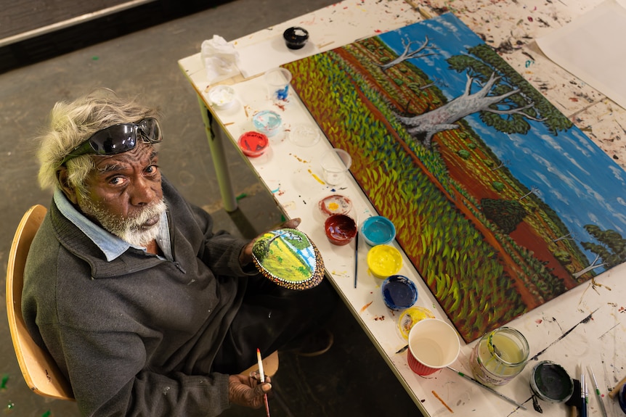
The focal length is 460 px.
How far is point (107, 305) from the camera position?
1.16 m

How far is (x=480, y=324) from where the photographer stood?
4.16 ft

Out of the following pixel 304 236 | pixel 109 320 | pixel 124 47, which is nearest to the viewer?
pixel 109 320

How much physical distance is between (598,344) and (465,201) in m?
0.54

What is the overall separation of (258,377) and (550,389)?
2.65ft

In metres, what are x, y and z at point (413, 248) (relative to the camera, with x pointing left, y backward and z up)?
(-0.31, -1.40, -0.12)

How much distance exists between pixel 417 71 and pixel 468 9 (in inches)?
18.9

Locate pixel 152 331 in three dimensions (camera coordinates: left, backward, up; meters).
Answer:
(0.45, -1.29, -0.35)

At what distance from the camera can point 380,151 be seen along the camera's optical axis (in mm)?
1597

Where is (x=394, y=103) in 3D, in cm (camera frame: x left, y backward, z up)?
(-31, -171, 40)

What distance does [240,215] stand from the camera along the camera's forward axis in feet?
8.39

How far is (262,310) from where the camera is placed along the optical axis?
1.61 m

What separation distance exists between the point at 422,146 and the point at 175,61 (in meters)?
2.21

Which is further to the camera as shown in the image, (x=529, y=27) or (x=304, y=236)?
(x=529, y=27)

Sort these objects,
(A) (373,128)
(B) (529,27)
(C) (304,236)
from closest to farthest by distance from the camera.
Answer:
(C) (304,236)
(A) (373,128)
(B) (529,27)

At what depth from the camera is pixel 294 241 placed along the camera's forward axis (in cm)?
135

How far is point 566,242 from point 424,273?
461mm

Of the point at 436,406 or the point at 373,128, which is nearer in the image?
the point at 436,406

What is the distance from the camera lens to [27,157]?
273cm

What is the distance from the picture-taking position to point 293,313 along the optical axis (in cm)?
163

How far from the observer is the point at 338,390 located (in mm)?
2057

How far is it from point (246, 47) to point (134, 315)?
1.17 metres

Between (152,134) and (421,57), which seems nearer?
(152,134)
